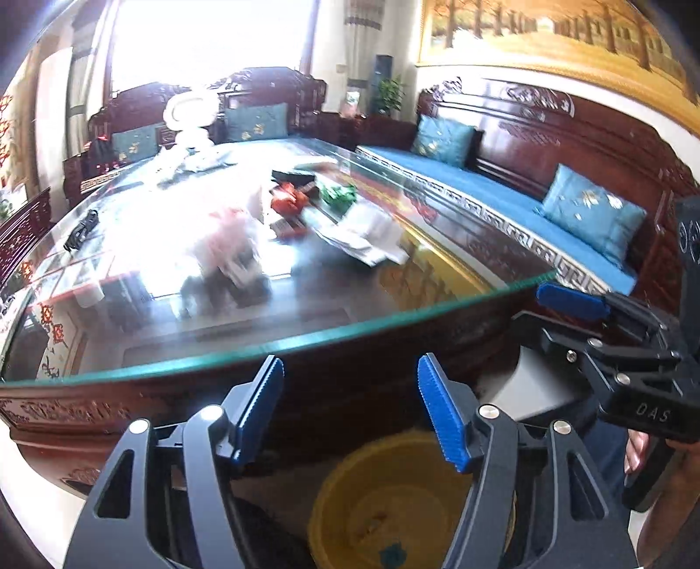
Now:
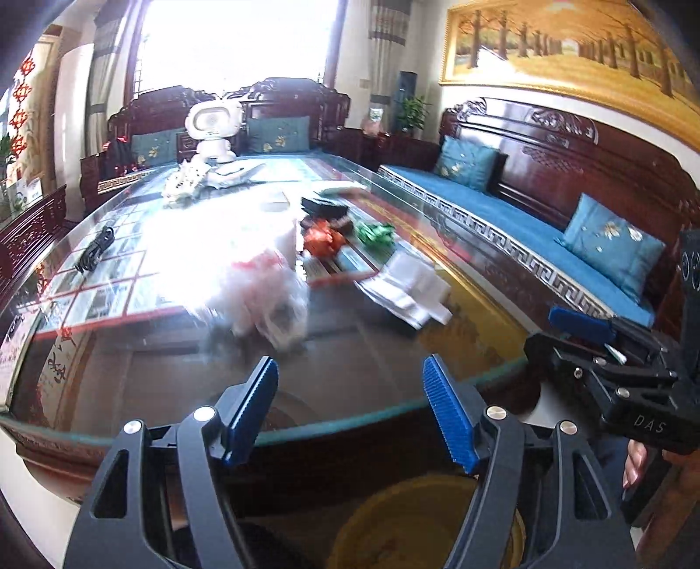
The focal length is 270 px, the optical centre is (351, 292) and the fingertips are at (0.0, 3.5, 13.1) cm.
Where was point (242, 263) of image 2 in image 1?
[208, 213]
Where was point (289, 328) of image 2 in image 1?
[249, 267]
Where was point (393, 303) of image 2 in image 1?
[348, 245]
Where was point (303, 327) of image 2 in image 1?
[264, 266]
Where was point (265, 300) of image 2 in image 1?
[228, 244]
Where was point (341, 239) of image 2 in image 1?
[304, 199]
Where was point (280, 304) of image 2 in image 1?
[241, 247]
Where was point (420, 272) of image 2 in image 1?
[376, 219]
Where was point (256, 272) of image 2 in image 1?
[220, 221]
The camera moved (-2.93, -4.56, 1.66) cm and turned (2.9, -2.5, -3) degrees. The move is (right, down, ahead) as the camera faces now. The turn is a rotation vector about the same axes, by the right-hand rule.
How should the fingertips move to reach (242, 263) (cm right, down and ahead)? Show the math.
In image 1: (208, 213)
Lens distortion: too large to triangulate
Depth by eye ≈ 21.6 cm
Right of the camera ≈ -9.3 cm
Down from the camera ≈ -2.5 cm
From the fingertips = (right, down, depth) - fingertips = (-9.3, -2.5, 21.6) - (0.0, 3.5, 13.1) = (-9.3, -6.0, 8.5) cm
Between the fingers? no
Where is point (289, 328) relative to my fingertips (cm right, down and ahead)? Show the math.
In image 1: (249, 267)
Lens distortion: small
Without the rotation = (249, 267) rotated by (-2.9, 2.5, 3) degrees = (264, 276)
Disparity in y = 276 - 328 = -52 px
Pixels from centre = 276 - 292 = -16 px
Depth = (focal length * move down - pixels from centre * move ahead) / disparity = (270 * (-4.56) - (-16) * 1.66) / (-52) = (-1231.2 - (-26.56)) / (-52) = -1204.64 / (-52) = 23.2 cm
Right of the camera ≈ -5.5 cm
Down from the camera ≈ 3.2 cm
From the fingertips = (right, down, depth) - fingertips = (-5.5, 3.2, 23.2) - (0.0, 3.5, 13.1) = (-5.5, -0.3, 10.1) cm
Between the fingers? no
